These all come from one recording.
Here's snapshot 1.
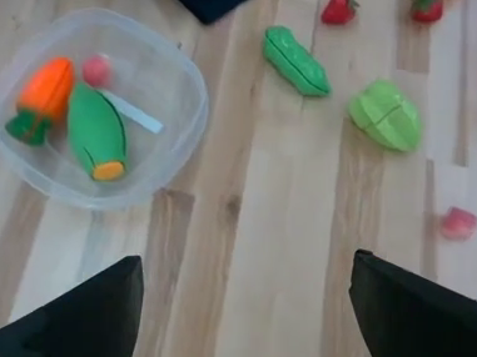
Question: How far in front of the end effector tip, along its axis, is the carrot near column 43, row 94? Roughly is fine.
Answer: The forward offset of the carrot near column 43, row 94 from the gripper's fingertips along the approach axis is 27 centimetres.

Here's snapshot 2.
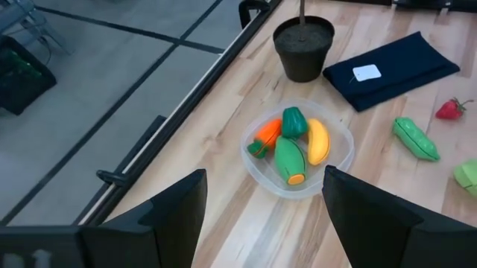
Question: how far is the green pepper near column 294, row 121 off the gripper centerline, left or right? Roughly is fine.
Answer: To be in line with the green pepper near column 294, row 121, the fingertips should slide 8 centimetres right.

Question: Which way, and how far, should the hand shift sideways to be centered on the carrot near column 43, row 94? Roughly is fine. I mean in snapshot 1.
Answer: The left/right displacement of the carrot near column 43, row 94 relative to the tool tip is 16 centimetres left.

